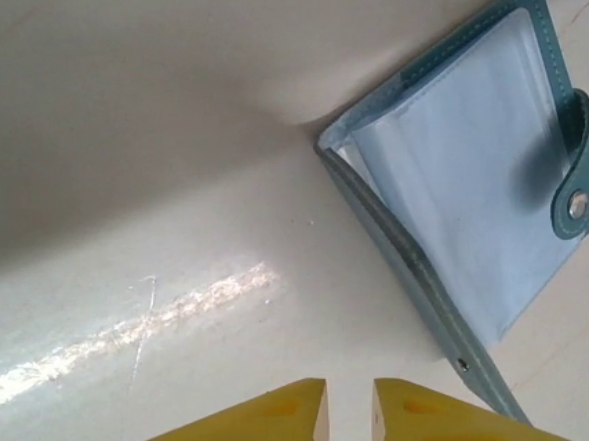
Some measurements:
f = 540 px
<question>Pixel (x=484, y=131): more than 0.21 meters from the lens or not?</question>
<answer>No.</answer>
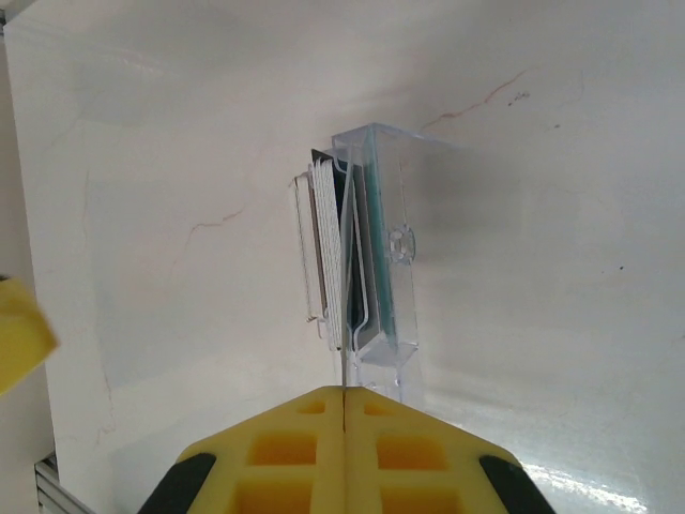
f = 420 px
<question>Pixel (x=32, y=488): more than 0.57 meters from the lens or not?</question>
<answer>Yes.</answer>
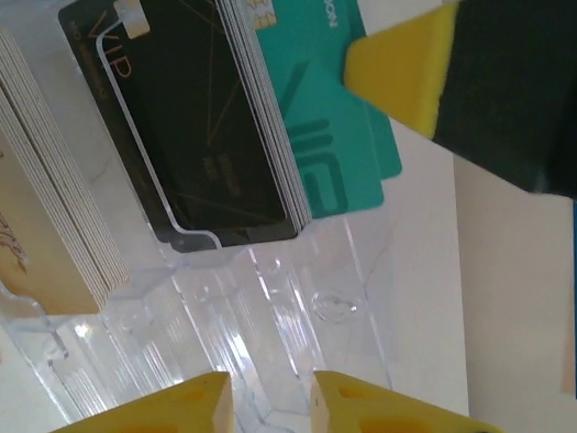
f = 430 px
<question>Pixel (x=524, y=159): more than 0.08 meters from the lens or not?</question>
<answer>Yes.</answer>
